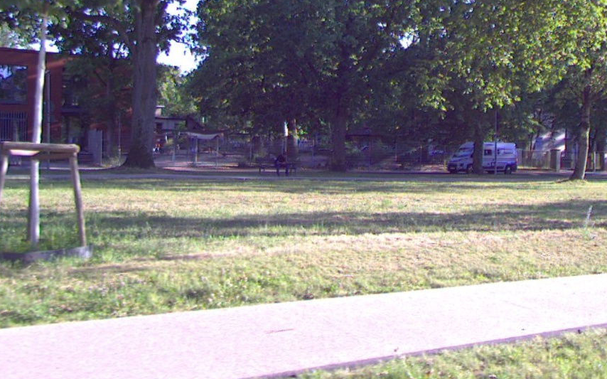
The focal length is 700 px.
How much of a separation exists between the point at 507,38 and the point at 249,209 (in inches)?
258

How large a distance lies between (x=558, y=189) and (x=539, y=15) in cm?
845

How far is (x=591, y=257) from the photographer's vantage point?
879cm

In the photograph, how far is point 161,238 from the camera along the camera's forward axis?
8327 mm

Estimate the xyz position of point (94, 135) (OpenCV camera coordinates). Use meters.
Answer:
(-13.95, -3.52, 47.17)

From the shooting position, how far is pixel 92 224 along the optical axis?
9348mm

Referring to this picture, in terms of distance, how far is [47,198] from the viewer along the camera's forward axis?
13325 millimetres

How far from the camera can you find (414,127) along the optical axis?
198 feet

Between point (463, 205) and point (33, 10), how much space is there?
9.59 m

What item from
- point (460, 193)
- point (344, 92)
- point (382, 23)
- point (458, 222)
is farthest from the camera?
point (344, 92)

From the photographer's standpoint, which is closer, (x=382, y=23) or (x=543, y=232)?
(x=543, y=232)

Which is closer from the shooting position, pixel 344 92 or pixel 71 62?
pixel 344 92

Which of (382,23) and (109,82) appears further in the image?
(109,82)

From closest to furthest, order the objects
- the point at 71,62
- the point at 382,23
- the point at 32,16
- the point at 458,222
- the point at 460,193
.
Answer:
the point at 32,16
the point at 458,222
the point at 460,193
the point at 382,23
the point at 71,62

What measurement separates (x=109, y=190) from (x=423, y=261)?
907cm

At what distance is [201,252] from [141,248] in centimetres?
66

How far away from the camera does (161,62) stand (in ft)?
170

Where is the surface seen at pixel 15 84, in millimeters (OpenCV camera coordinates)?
(-22155, -7861, 54579)

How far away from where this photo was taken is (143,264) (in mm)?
6828

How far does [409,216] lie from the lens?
38.1ft

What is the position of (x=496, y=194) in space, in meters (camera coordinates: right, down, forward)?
(5.14, 0.12, 18.46)

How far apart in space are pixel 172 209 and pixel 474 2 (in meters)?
6.08

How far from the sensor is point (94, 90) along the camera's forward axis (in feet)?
174
